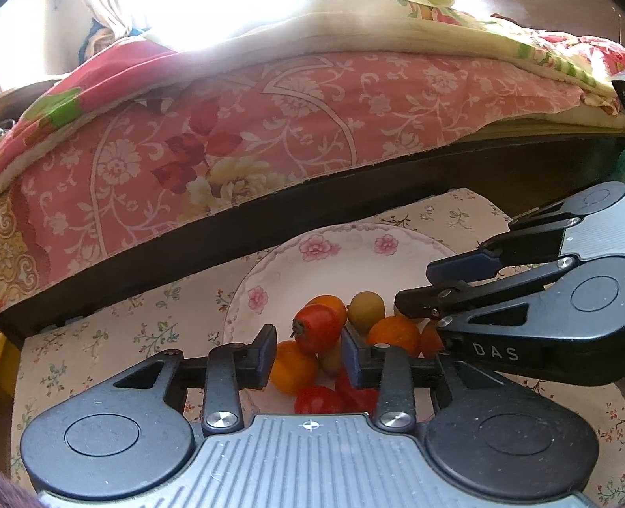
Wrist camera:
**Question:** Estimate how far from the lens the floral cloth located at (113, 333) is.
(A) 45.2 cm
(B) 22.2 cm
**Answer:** B

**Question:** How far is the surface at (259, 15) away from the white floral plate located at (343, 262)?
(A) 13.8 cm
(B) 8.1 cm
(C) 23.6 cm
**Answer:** C

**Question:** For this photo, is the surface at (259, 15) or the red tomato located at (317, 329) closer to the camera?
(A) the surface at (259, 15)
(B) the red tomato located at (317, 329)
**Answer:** B

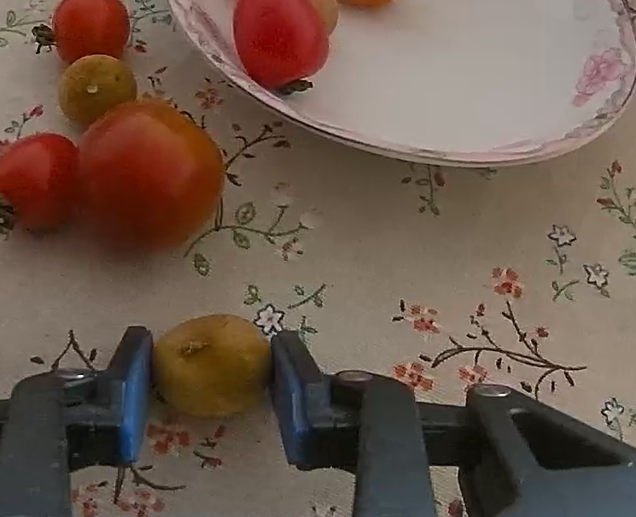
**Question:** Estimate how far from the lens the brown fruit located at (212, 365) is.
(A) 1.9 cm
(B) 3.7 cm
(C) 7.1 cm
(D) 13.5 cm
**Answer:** D

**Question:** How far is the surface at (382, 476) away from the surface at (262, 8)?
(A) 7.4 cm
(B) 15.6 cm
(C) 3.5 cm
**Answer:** B

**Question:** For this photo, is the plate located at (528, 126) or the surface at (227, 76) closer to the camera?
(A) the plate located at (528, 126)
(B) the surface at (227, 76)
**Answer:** B

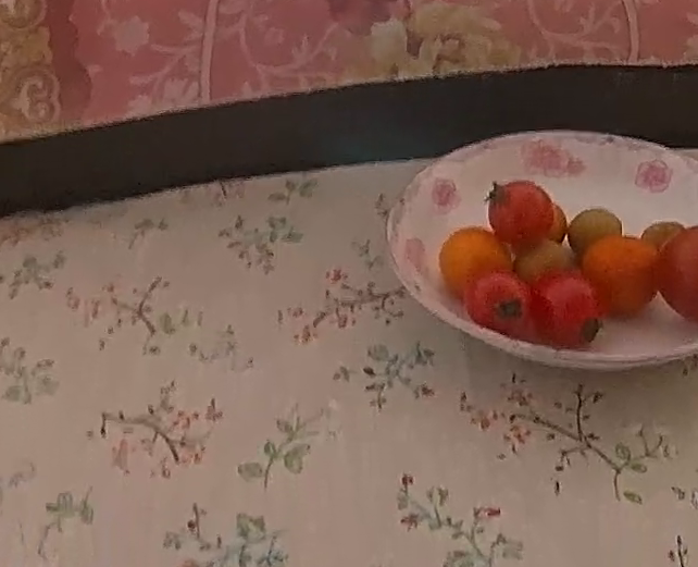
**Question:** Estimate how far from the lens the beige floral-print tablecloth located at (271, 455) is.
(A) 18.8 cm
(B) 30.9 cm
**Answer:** B

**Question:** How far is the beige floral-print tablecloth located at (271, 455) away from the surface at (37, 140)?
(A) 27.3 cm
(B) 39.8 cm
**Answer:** A

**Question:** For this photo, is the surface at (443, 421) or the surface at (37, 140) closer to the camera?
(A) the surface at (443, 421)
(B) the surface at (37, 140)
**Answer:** A

